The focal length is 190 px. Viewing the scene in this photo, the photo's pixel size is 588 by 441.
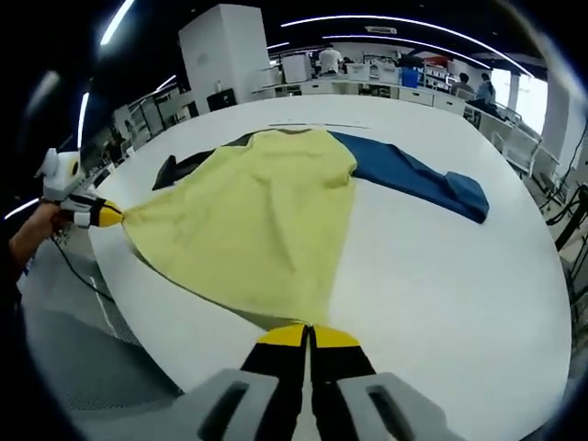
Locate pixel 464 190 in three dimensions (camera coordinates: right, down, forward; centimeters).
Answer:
(23.1, -6.3, 20.2)

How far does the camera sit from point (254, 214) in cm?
22.2

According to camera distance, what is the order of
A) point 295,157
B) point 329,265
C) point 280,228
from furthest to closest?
1. point 295,157
2. point 280,228
3. point 329,265

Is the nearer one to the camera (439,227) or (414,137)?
(439,227)

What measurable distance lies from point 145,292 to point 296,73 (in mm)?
2611

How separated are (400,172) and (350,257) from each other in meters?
0.178

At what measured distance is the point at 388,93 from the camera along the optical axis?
330.6 cm

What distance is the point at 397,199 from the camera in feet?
0.730

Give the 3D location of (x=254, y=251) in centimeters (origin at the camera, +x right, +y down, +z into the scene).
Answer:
(-4.9, 1.6, 18.6)

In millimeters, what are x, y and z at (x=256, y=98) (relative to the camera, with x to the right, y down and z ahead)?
(-716, -2081, 2368)

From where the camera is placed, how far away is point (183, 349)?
12.9 centimetres

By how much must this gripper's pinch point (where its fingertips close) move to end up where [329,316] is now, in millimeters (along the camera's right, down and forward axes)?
(9, 9, 15)

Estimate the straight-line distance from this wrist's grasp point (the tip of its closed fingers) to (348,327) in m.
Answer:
0.029

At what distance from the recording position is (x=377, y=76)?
5.153 ft

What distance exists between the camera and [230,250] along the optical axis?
191mm

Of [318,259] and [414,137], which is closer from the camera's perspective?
[318,259]

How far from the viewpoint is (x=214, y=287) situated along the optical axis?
164mm

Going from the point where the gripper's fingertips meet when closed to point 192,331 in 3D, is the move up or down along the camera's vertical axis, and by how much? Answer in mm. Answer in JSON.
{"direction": "down", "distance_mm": 34}

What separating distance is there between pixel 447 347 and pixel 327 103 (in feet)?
2.779

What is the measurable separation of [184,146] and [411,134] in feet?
2.455

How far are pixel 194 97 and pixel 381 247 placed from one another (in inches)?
144.06

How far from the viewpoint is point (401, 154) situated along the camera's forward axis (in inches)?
11.67

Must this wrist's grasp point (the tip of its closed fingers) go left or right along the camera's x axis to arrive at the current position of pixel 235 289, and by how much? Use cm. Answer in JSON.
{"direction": "left", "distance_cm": 7.1}

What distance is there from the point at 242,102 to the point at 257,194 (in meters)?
2.814

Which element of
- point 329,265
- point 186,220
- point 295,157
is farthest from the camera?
point 295,157

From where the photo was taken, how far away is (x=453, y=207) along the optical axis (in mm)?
199
